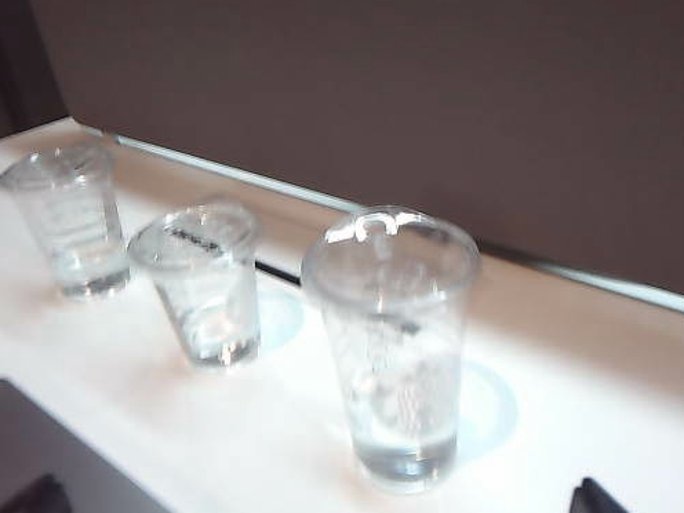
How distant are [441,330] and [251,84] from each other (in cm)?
47.0

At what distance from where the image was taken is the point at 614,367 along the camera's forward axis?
44.6 centimetres

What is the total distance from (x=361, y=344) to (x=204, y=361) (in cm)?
20.9

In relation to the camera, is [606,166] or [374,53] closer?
[606,166]

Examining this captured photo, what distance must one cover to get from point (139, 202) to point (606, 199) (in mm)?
564

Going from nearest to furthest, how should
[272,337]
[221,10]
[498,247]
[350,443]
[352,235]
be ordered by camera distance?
[352,235], [350,443], [272,337], [498,247], [221,10]

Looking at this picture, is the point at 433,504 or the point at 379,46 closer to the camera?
the point at 433,504

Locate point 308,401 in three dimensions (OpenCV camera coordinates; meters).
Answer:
(-0.024, 0.105, 0.453)

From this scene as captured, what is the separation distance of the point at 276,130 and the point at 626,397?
1.514 ft

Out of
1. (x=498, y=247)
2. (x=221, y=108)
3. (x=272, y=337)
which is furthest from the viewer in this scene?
(x=221, y=108)

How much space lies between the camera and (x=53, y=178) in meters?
0.556

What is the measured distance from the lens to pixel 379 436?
0.360 metres

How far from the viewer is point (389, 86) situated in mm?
568

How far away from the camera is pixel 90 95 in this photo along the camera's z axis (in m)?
0.967

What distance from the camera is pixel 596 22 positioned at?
1.377ft

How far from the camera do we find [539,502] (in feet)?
1.171

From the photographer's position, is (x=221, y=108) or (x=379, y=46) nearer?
(x=379, y=46)

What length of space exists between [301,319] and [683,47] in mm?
351

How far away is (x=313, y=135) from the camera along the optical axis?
672 millimetres

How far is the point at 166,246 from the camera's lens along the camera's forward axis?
0.462m

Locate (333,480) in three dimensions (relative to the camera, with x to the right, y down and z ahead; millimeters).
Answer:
(-5, 138, 389)

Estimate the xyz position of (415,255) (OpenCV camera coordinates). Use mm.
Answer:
(40, 0, 336)

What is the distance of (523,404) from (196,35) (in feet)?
1.777
